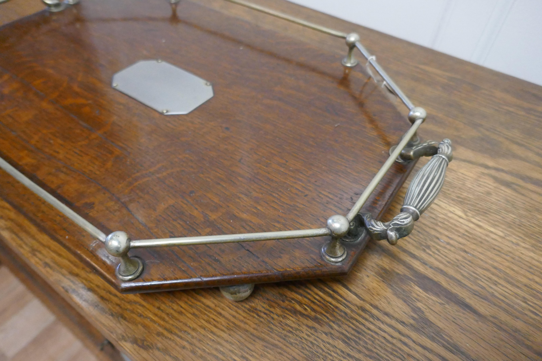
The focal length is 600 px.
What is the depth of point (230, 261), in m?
0.44
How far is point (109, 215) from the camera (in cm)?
47.0
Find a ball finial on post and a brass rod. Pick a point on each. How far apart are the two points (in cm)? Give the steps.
Ball finial on post: at (121, 252), depth ≈ 41.6 cm
Brass rod: at (229, 237), depth ≈ 42.2 cm
Offset in the image plane ≈ 7.4 cm
Depth offset = 42.2 − 41.6 = 0.6 cm
Distance = √(offset in the image plane² + depth offset²) = √(7.4² + 0.6²) = 7.4 cm
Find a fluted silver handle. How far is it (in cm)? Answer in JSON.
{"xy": [413, 197], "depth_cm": 44.7}
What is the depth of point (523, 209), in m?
0.52
